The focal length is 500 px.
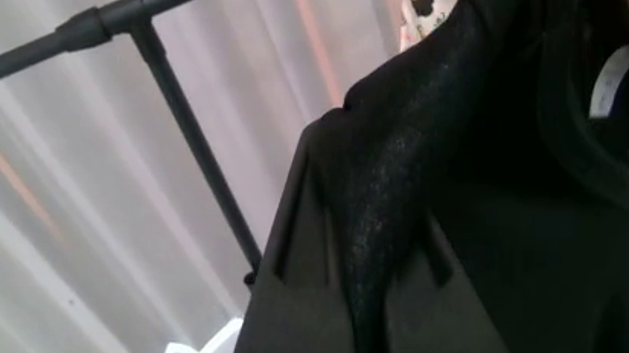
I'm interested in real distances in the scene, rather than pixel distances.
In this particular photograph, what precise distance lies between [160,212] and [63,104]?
36.0 cm

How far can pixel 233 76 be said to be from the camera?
3.666 feet

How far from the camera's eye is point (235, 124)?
46.51 inches

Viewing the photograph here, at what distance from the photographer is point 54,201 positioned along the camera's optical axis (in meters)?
1.159

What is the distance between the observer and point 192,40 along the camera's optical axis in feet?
3.435

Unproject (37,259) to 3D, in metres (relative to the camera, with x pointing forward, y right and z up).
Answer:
(1.228, -0.701, -0.210)

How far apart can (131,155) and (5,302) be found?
0.540 metres

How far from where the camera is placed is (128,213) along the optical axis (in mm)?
1232

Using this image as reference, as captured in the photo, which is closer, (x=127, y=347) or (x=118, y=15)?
(x=118, y=15)

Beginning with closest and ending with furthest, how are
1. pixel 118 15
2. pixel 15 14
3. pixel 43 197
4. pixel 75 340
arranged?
pixel 118 15
pixel 15 14
pixel 43 197
pixel 75 340

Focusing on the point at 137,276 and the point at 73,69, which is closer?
the point at 73,69

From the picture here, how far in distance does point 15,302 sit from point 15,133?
49.8cm

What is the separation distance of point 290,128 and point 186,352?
2.605ft

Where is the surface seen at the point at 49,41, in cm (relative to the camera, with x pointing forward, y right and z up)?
(44.2, -24.7, 12.6)

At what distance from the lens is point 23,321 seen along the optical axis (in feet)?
4.314

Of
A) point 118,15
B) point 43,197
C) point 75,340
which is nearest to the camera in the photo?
point 118,15

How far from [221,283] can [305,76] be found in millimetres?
657

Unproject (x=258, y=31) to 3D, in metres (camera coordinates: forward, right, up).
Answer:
(1.077, -0.127, 0.324)

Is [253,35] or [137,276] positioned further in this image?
[137,276]

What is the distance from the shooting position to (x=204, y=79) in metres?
1.103

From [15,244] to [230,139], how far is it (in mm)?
587

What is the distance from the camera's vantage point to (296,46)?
1121 mm

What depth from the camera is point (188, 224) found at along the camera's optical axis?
4.257ft
